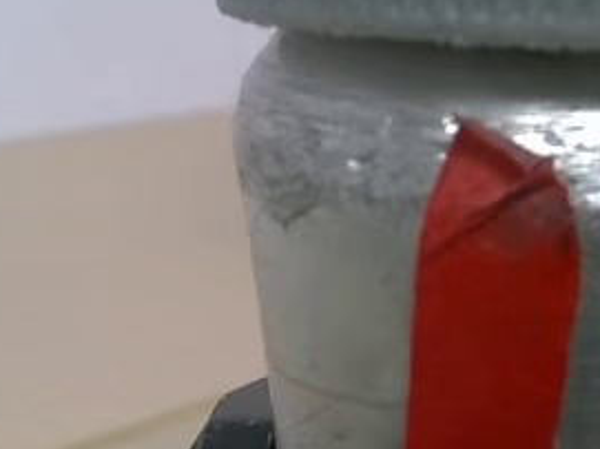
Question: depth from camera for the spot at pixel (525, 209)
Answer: 55 millimeters

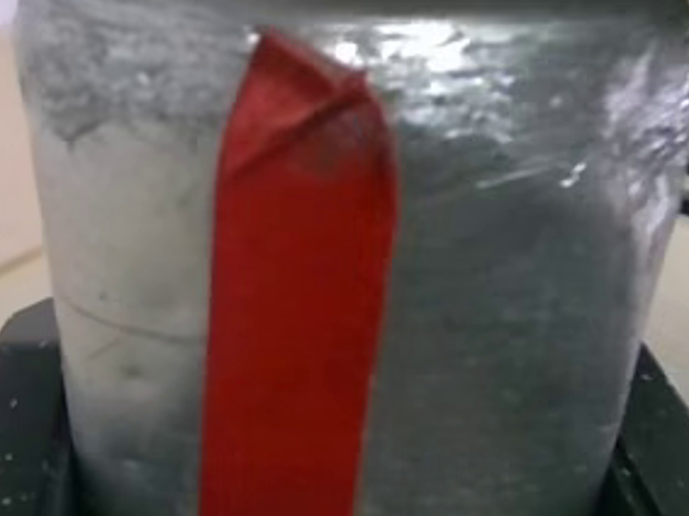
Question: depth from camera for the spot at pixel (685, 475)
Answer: 68 millimeters

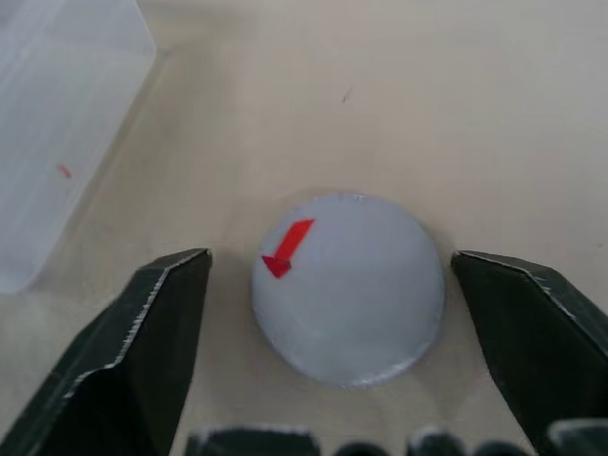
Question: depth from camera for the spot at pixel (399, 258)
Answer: 93 millimeters

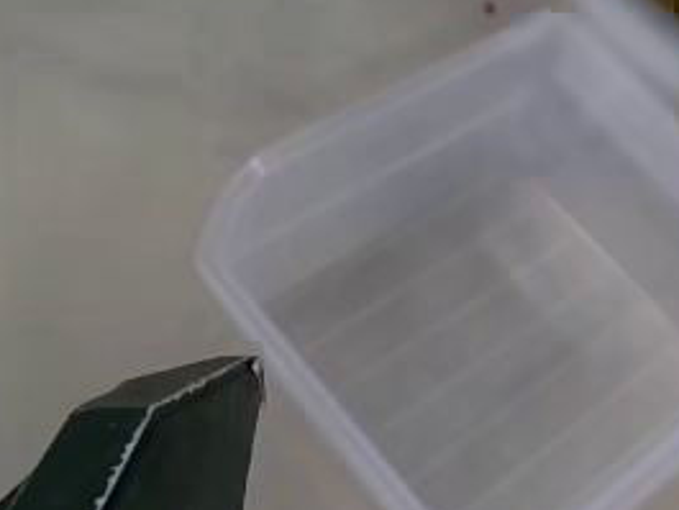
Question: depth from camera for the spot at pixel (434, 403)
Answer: 240 millimeters

